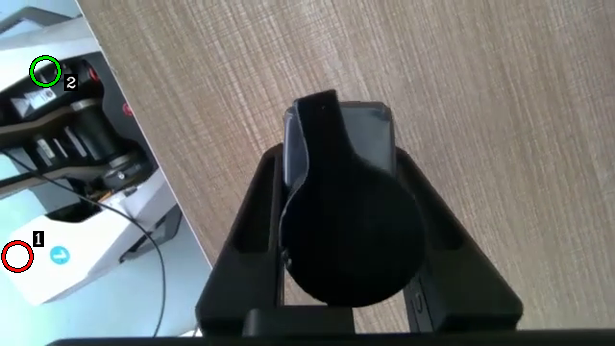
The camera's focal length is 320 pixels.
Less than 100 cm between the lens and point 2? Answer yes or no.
yes

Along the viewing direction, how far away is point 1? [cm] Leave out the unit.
74.5

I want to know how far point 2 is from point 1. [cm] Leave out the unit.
44.0

